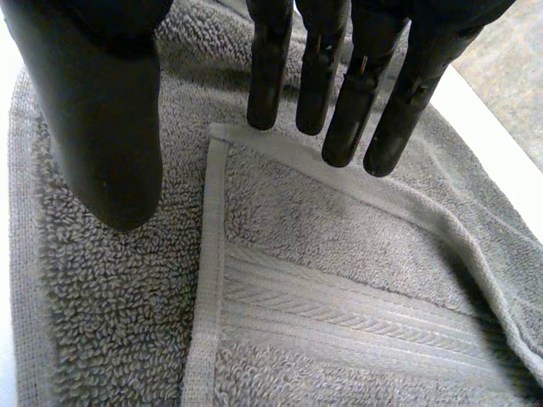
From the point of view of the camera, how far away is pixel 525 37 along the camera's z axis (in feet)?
2.249

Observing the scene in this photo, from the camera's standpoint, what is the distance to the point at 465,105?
2.138 feet

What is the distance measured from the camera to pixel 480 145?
0.543 meters

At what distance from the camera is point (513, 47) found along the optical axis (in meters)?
0.702

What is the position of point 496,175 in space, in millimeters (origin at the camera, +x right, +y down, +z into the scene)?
(340, -38, 494)

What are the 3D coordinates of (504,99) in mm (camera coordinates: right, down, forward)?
(499, -214, 700)

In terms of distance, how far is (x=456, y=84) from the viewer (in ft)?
2.362

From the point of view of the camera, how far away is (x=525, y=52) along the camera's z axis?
681mm

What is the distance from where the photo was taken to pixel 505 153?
581mm

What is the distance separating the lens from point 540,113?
0.640 m

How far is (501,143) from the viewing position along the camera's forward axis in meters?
0.613

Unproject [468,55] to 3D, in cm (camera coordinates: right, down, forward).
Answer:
(47.3, -34.4, 78.3)
